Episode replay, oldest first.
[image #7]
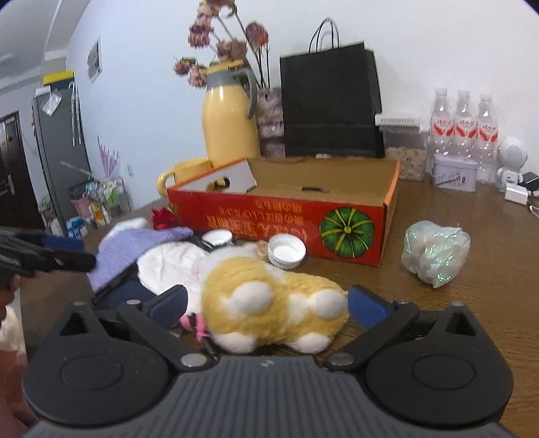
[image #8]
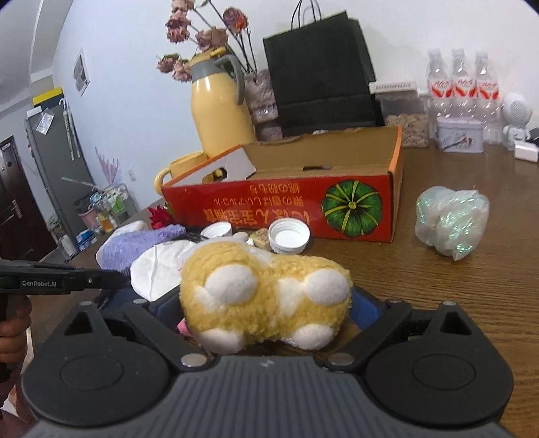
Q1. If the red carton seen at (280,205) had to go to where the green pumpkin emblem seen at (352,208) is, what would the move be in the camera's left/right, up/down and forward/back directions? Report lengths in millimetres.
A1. right by 65; down by 5; back by 41

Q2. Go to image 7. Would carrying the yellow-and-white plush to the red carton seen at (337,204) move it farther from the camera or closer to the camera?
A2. farther

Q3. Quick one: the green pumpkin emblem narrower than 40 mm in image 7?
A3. no

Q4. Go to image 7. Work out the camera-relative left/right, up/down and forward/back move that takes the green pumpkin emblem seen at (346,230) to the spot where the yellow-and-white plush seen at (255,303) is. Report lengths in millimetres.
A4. left by 87; down by 40; back by 107

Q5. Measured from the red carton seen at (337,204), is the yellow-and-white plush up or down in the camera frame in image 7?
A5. down

